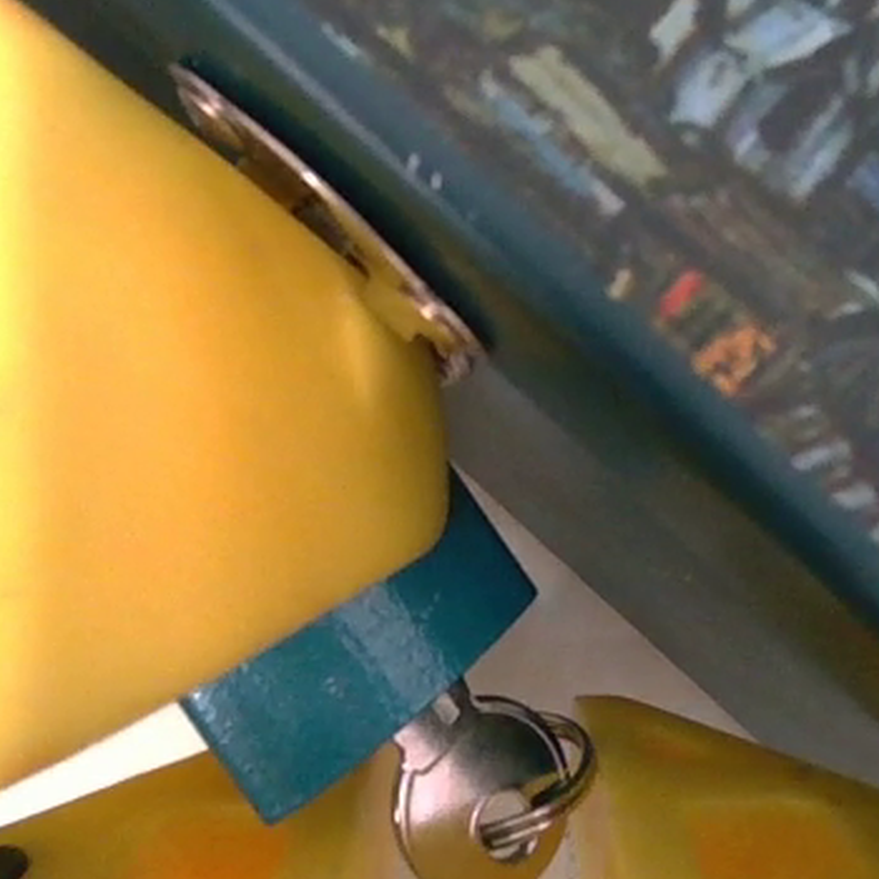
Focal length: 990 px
Question: The blue padlock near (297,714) is on the left or the right of the end effector?
Answer: left

Question: How far is the blue padlock from the tool's pointing line, up or down, in the wrist camera image in inches?
Answer: 1 inch up

